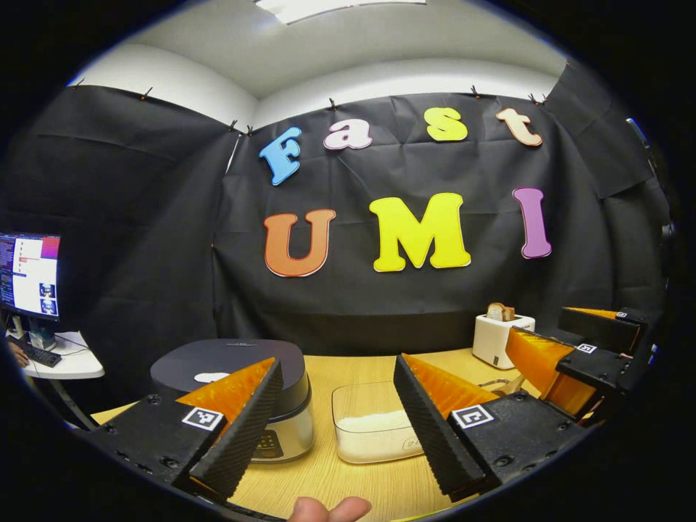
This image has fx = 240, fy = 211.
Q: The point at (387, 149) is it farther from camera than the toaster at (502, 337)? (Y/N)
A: Y
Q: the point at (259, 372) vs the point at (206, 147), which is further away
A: the point at (206, 147)
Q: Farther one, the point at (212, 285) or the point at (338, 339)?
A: the point at (212, 285)
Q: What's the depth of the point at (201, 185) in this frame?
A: around 0.886 m
